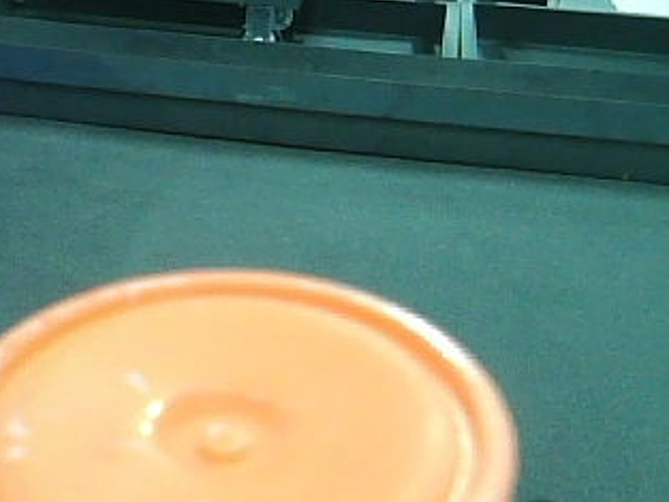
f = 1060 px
Range to the point at [197, 9]?
Answer:
1812 mm
Order the point at [240, 60] and the point at [646, 441] by distance to the camera: which is closest?
Answer:
The point at [646, 441]
Estimate, in the real 3D scene, the distance from the point at [646, 441] to the point at [152, 148].
Answer:
581 mm
Does the point at [152, 148] appear deeper in the image than the point at [45, 432]? Answer yes or no.
Answer:
Yes
From where the camera stands, is the point at [522, 137] or the point at [558, 374] closer?
Answer:
The point at [558, 374]
How far from the point at [558, 374] is the point at [197, 9]?
Answer:
1265 mm
